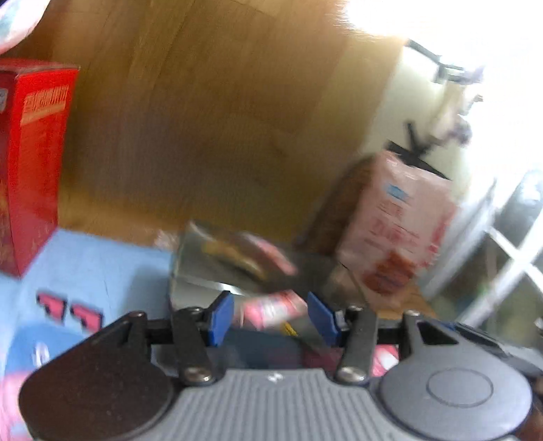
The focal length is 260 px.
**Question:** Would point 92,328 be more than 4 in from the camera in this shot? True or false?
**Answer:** True.

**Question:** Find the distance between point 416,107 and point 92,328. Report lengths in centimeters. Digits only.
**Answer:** 50.9

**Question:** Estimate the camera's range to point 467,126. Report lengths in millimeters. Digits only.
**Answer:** 303

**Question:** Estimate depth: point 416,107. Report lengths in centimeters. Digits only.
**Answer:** 34.3

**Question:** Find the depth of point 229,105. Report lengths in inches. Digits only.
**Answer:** 10.5

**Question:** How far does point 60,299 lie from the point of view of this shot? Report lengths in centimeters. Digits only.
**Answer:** 17.8

